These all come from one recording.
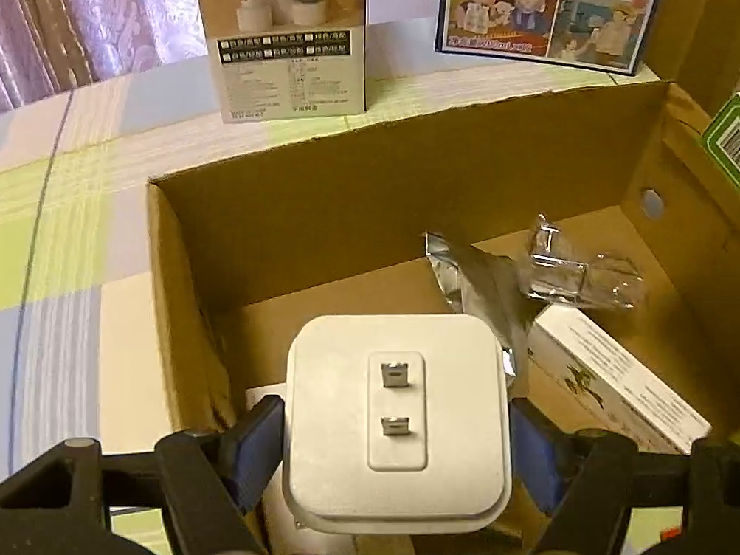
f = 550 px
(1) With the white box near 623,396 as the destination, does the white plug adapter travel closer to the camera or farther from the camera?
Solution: Farther.
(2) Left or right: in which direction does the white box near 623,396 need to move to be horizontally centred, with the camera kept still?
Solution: Left.
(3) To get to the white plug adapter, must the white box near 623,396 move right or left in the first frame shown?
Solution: Left.
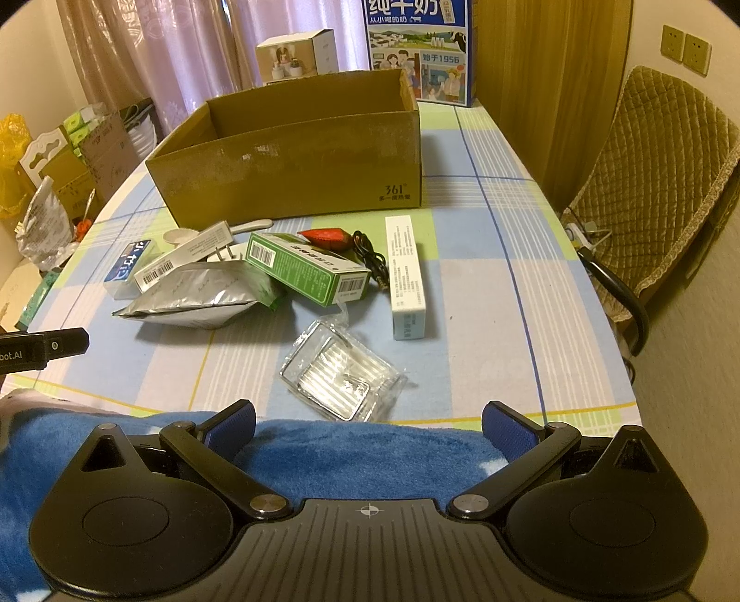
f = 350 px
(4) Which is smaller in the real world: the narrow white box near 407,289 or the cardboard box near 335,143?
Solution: The narrow white box.
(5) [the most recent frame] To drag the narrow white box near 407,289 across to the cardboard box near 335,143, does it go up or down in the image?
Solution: Up.
